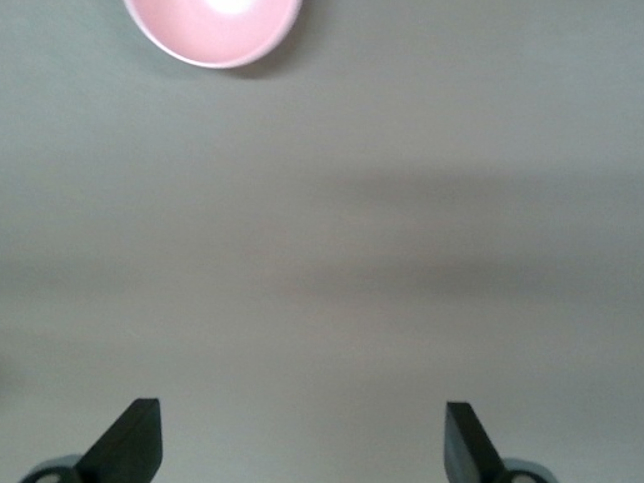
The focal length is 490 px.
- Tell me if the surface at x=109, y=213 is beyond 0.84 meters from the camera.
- No
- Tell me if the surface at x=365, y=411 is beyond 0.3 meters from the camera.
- Yes
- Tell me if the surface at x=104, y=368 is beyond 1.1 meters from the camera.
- No
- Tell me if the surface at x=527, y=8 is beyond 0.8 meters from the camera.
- No
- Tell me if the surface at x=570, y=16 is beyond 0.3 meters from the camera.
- Yes
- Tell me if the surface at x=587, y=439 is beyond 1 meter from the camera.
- No
